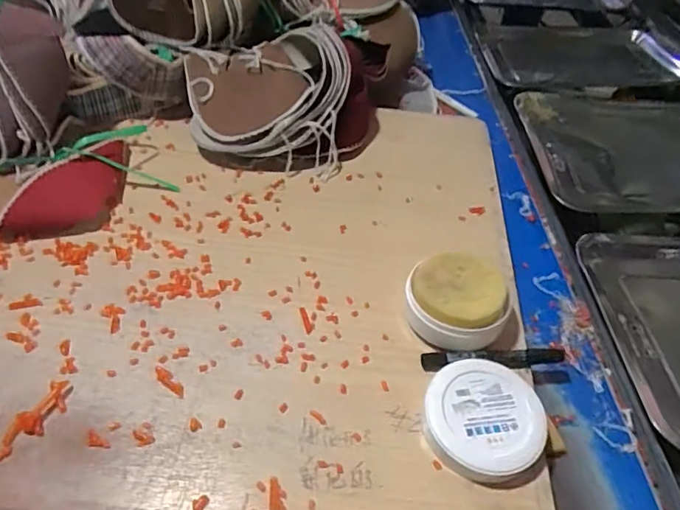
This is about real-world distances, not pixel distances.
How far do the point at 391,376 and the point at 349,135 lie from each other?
0.33 meters

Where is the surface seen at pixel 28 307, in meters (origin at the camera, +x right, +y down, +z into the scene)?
(-0.315, 0.053, 0.511)

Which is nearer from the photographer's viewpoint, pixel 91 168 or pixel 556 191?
pixel 91 168

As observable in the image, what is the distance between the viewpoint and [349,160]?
0.68m

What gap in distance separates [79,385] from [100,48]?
1.511ft

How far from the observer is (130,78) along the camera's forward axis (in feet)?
2.29

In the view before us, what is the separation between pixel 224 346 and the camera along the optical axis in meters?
0.49

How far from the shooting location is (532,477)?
42.1cm

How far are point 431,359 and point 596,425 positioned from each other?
165 millimetres

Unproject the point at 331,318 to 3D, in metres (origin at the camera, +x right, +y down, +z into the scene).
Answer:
(-0.009, 0.065, 0.515)

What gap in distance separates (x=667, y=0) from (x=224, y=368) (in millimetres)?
1242

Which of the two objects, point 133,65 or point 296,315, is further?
point 133,65

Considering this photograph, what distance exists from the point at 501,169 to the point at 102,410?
0.61m

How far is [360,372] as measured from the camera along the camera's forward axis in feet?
1.57

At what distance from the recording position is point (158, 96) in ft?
2.39

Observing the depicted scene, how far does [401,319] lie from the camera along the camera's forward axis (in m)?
0.52

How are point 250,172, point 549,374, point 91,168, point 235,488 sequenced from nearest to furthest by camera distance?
point 235,488
point 549,374
point 91,168
point 250,172

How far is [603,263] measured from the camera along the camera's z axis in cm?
59.4

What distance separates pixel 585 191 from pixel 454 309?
316 mm

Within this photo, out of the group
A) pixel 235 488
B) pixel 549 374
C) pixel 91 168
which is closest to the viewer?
pixel 235 488

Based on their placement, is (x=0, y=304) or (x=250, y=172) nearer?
(x=0, y=304)

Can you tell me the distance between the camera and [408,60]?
837 millimetres

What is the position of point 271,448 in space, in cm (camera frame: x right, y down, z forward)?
(-5.8, 16.5, 42.9)
